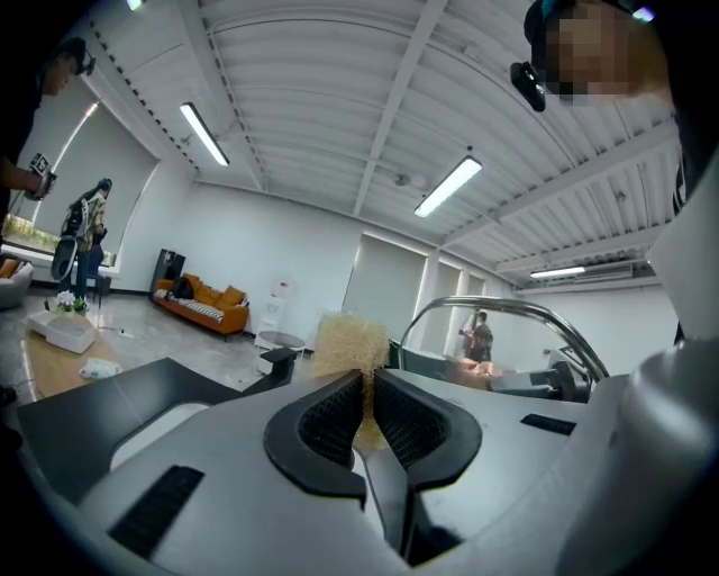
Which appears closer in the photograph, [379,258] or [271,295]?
[271,295]

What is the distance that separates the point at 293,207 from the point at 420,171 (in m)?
2.415

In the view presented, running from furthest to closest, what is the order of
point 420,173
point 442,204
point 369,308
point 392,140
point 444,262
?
point 444,262
point 369,308
point 442,204
point 420,173
point 392,140

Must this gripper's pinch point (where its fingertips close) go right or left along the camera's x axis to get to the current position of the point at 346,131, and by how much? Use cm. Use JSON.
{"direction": "left", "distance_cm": 22.3}

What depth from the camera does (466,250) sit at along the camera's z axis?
11.472ft

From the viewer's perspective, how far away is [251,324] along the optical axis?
266.4 cm

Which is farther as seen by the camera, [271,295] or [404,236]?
[404,236]

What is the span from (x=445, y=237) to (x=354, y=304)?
2294 millimetres

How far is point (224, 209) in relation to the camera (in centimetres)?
268.0

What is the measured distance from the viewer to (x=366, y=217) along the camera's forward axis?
311.4 cm

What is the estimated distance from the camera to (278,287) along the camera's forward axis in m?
2.614

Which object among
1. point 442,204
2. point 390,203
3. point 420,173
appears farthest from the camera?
point 390,203

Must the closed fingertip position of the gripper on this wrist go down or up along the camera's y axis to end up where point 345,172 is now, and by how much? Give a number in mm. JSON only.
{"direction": "up", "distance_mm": 1749}

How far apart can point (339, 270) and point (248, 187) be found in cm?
251.5

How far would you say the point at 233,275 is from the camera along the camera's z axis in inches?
104.84

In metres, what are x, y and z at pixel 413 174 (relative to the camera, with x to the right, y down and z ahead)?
(0.544, -1.259, 1.683)

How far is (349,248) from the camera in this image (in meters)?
3.269

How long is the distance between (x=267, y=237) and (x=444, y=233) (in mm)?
3439

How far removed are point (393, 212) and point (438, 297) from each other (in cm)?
208.0

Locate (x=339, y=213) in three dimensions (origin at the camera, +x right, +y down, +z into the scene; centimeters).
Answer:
(-51.9, -148.2, 325.8)

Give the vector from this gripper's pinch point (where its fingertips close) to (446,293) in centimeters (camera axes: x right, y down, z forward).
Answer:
(185.1, 9.6, 358.9)

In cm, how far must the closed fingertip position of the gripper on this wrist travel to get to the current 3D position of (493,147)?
222.5

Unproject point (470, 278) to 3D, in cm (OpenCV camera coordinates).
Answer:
(261.4, -20.3, 387.7)

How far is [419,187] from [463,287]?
2.812 meters

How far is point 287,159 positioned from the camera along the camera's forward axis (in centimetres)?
210.5

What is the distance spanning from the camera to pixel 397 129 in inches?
54.77

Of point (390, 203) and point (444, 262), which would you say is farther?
point (444, 262)
